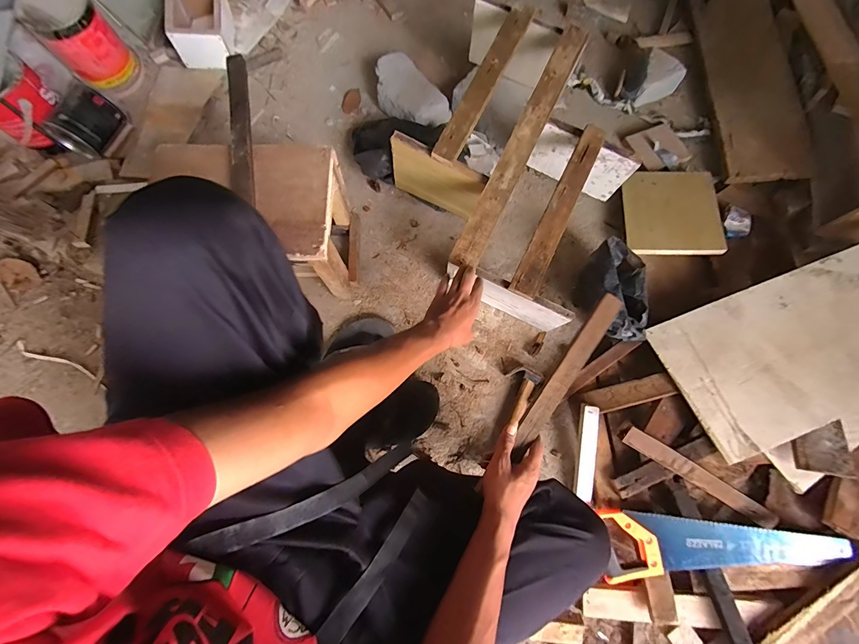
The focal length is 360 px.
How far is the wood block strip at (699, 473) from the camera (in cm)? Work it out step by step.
Edges: (626, 432), (776, 524)
Physical size ≈ 30.9 cm
Size in pixels = sqrt((776 - 626)^2 + (524 - 432)^2) = 176 px
Depth = focal length * physical size / size in pixels = 360 * 30.9 / 176 = 63.2 cm
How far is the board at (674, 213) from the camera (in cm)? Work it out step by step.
Edges: (623, 215), (720, 215)
Physical size ≈ 22.3 cm
Size in pixels = 720 - 623 = 97 px
Depth = focal length * physical size / size in pixels = 360 * 22.3 / 97 = 82.8 cm
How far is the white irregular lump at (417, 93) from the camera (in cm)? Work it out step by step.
Edges: (379, 57), (442, 124)
Physical size ≈ 23.2 cm
Size in pixels = sqrt((442 - 379)^2 + (124 - 57)^2) = 92 px
Depth = focal length * physical size / size in pixels = 360 * 23.2 / 92 = 90.8 cm
